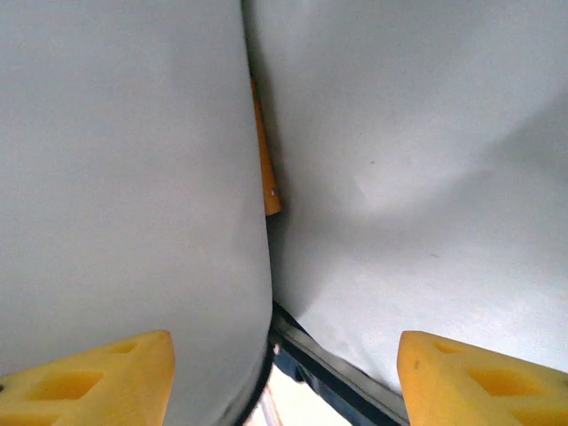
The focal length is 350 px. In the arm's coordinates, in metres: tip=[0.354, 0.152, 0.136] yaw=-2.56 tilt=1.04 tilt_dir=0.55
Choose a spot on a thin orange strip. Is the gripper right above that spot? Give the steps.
Thin orange strip: pixel (267, 169)
Going straight down, the gripper lands at: (466, 268)
Error right in the image ≈ -0.133 m
Error up in the image ≈ 0.005 m
Image right, in the arm's axes = (cos(yaw), sin(yaw)) = (cos(-2.56), sin(-2.56)) = (-0.836, -0.549)
Image up, in the arm's axes = (-sin(yaw), cos(yaw)) = (0.549, -0.836)
Move = error right × image right + error up × image up = -0.133 × (-0.836, -0.549) + 0.005 × (0.549, -0.836) = (0.114, 0.069) m
New position = tip + move = (0.354, 0.152) + (0.114, 0.069) = (0.468, 0.221) m
Length of the move = √(0.114² + 0.069²) = 0.133 m
Lined up (within 0.02 m)? 0.133 ≥ 0.02, so no
